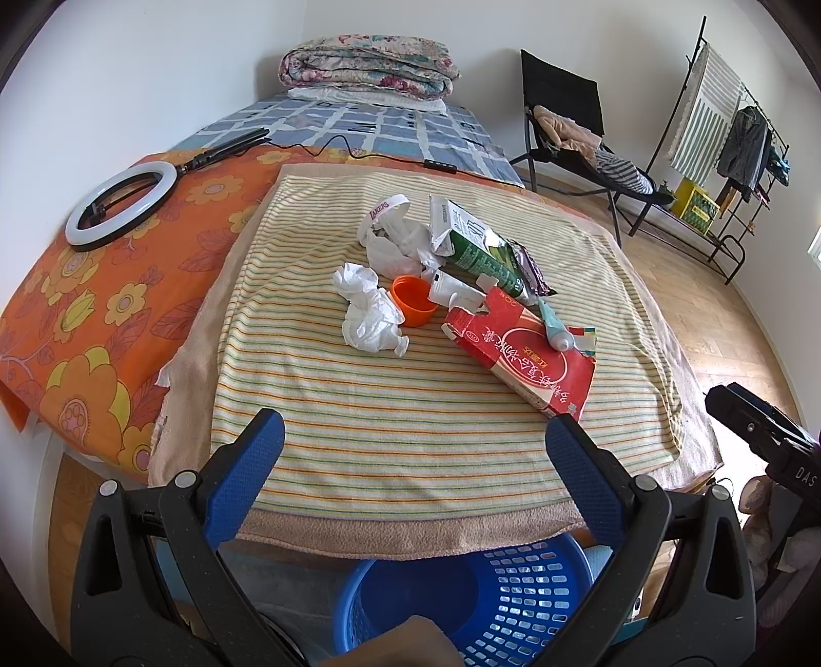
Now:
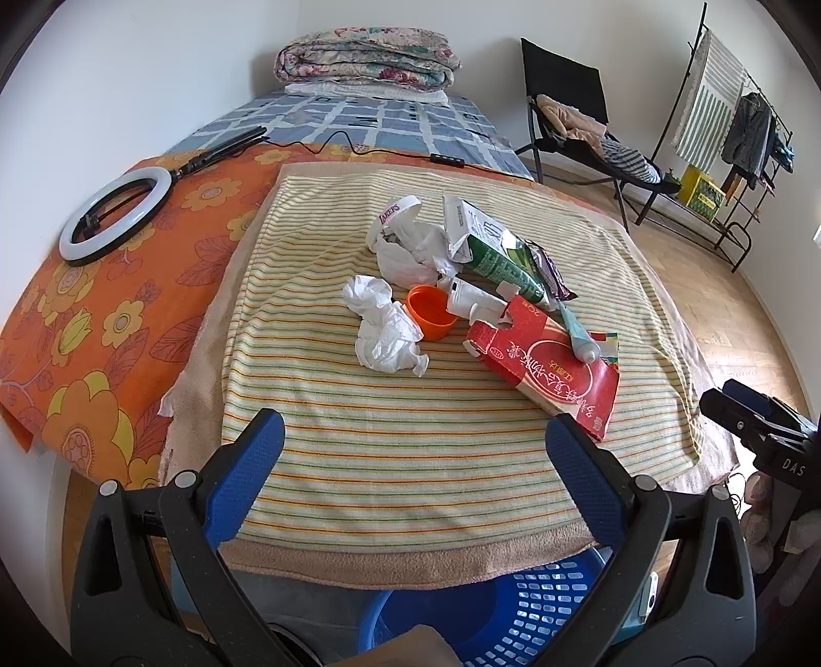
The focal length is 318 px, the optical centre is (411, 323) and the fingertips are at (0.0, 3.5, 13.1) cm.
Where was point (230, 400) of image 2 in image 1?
[224, 372]
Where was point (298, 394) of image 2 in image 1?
[287, 369]
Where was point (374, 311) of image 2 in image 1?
[361, 295]
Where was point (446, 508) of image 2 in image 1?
[420, 480]
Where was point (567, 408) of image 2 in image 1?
[541, 392]
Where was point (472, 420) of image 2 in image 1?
[449, 400]
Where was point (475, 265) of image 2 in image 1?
[457, 258]
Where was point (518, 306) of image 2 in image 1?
[495, 296]
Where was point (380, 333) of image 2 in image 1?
[364, 314]
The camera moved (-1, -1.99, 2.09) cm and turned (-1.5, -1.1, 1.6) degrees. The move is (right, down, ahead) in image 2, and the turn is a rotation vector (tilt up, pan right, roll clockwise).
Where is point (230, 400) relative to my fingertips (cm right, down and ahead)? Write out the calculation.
Same point in image 1: (224, 372)
Lens distortion: too large to triangulate
Depth by eye ≈ 19.9 cm
Right of the camera ≈ -13.2 cm
Down from the camera ≈ 5.6 cm
Offset = (right, down, depth) − fingertips = (-13.2, 5.6, 19.9) − (0.0, 3.5, 13.1) = (-13.2, 2.1, 6.8) cm
Between the fingers? no
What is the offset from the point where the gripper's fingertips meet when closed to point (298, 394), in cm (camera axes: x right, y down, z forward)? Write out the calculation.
Same point in image 1: (287, 369)
Lens distortion: too large to triangulate
Depth by eye ≈ 21.9 cm
Right of the camera ≈ -8.3 cm
Down from the camera ≈ 5.2 cm
Offset = (right, down, depth) − fingertips = (-8.3, 5.2, 21.9) − (0.0, 3.5, 13.1) = (-8.3, 1.7, 8.8) cm
Between the fingers? no
